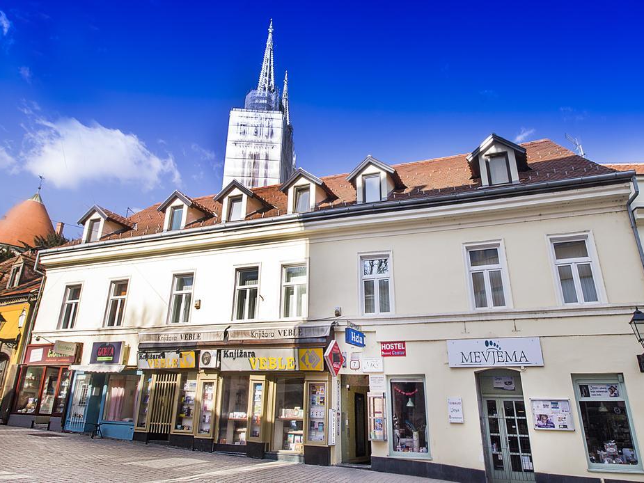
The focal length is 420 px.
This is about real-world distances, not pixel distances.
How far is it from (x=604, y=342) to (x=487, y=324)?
8.49ft

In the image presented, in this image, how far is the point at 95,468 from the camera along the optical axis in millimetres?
8828

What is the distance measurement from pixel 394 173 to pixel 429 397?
23.0 ft

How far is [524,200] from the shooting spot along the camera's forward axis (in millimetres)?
11243

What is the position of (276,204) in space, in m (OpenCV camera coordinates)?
(-1.80, -1.47, 16.54)

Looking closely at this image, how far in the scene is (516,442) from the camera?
33.1 ft

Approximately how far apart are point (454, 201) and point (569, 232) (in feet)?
9.99

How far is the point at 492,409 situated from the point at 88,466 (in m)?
9.40

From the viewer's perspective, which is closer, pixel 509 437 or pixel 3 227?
pixel 509 437

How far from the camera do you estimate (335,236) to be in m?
13.3

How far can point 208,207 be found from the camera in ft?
61.0

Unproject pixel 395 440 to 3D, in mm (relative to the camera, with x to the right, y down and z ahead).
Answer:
(1918, 5206, 10975)

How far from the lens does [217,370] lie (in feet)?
43.0

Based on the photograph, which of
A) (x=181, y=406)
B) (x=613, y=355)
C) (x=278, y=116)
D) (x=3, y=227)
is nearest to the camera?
(x=613, y=355)

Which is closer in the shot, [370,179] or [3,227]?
[370,179]

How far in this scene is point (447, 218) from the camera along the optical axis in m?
12.1

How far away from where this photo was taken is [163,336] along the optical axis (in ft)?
46.2

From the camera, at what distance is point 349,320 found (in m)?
12.1

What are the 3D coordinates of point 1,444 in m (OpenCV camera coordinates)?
(-8.44, 5.33, 11.16)

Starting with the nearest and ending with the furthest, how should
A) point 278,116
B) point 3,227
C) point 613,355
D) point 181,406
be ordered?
point 613,355 → point 181,406 → point 3,227 → point 278,116

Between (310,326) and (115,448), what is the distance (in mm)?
6498

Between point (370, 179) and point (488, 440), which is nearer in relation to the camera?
point (488, 440)

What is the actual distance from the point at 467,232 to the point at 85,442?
12.8 meters
